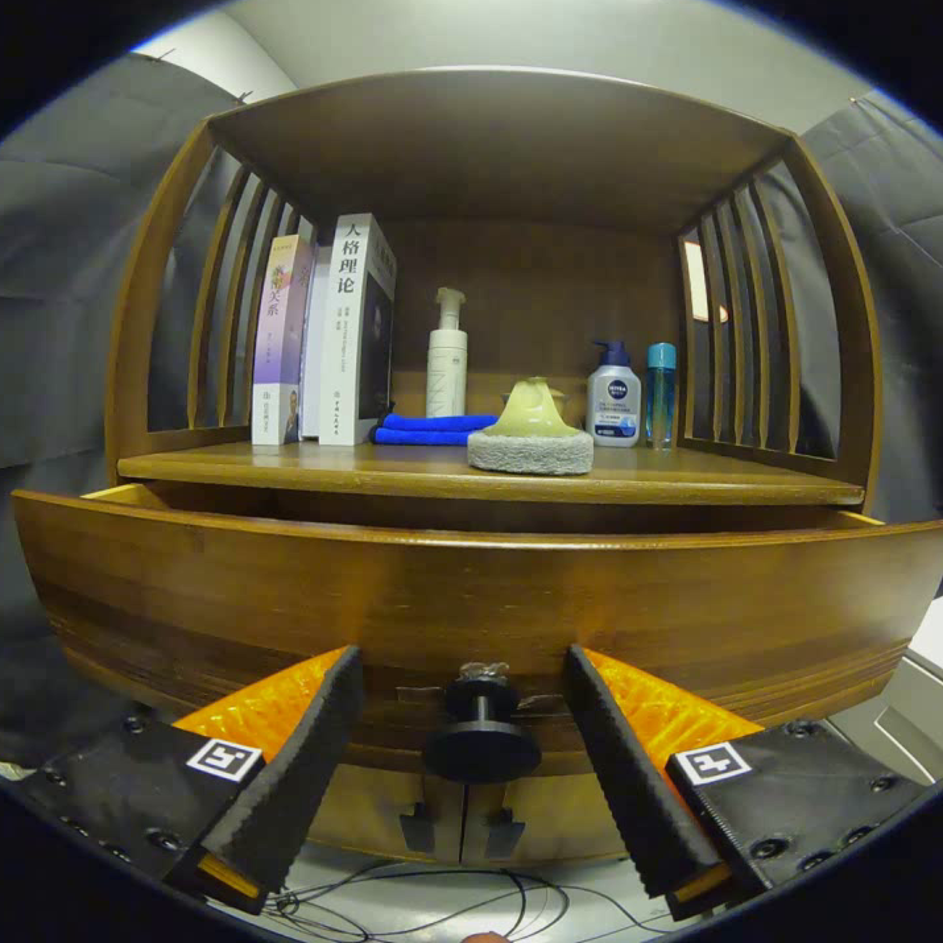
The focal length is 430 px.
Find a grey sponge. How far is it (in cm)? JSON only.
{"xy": [500, 453], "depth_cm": 23.8}
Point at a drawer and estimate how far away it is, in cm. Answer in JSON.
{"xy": [207, 582], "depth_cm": 14.0}
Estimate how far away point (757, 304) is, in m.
0.34
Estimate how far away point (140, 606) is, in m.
0.14
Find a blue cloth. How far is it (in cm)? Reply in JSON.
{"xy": [447, 424], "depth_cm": 41.1}
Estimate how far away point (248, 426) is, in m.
0.41
